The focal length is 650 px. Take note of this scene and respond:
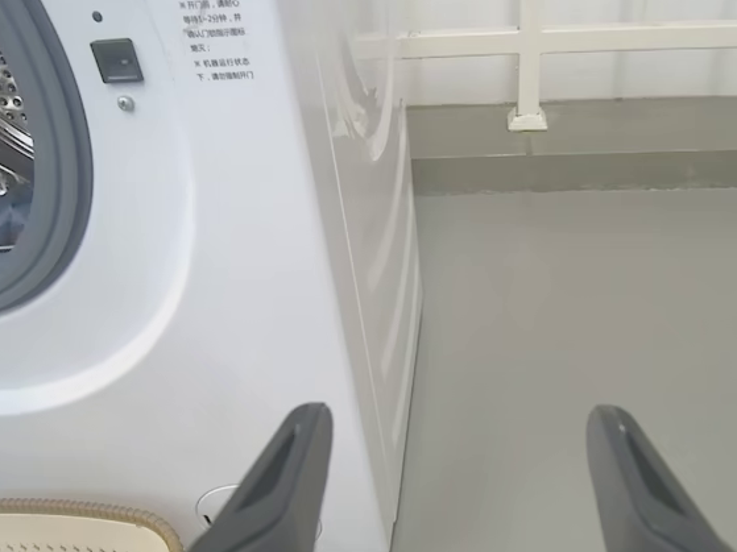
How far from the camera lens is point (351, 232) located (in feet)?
1.49

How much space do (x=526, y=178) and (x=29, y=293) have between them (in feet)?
2.95

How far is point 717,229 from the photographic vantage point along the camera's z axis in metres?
1.02

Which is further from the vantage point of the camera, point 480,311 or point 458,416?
point 480,311

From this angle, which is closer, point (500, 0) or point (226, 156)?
point (226, 156)

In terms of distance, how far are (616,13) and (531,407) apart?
2.884 ft

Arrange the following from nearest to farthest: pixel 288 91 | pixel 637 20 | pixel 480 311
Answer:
pixel 288 91 < pixel 480 311 < pixel 637 20

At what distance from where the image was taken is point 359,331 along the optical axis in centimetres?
47.7

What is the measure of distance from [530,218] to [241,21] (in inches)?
33.73

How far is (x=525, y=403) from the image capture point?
75.5 cm

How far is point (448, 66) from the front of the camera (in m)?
1.34

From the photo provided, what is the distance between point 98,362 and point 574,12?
1128 mm

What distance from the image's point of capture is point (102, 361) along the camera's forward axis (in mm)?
498

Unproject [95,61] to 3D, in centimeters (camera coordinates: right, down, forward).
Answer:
(-14.4, -11.2, 38.0)

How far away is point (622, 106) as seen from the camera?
1.32 m

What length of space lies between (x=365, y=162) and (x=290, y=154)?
6.38 inches

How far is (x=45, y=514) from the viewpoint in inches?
21.69

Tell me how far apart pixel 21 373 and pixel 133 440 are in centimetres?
9.6

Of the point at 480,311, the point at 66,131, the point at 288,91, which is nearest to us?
the point at 288,91

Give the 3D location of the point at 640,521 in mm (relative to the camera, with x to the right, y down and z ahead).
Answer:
(37, 34, 83)

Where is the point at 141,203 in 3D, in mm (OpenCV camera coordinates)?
(-138, -42, 424)

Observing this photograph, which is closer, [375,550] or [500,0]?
[375,550]

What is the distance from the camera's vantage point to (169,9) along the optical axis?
0.34m
